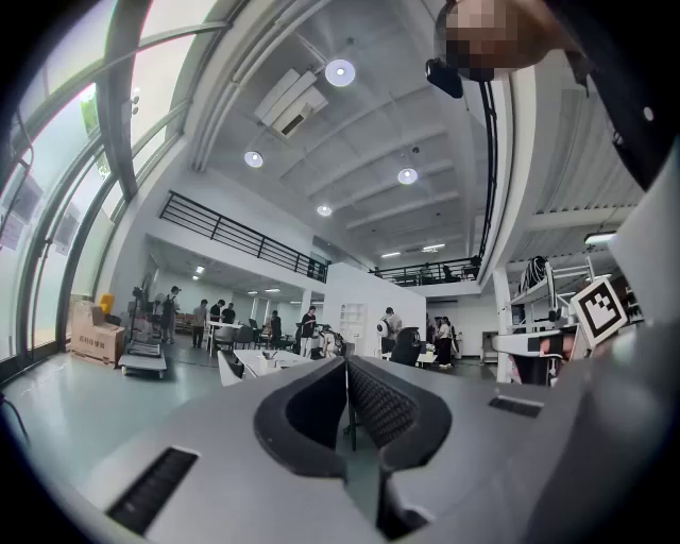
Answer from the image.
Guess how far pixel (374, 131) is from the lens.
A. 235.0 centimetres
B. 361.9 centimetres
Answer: B.
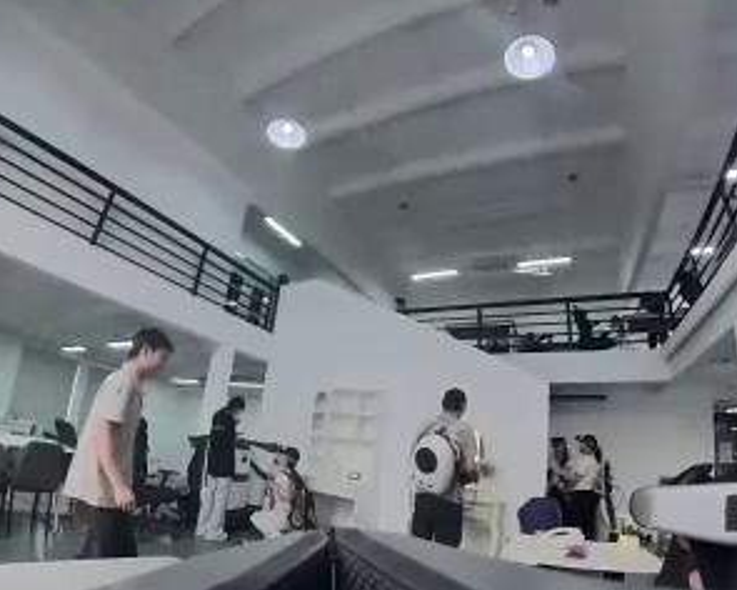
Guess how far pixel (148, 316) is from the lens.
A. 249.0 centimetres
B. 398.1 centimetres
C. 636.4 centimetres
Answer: B.
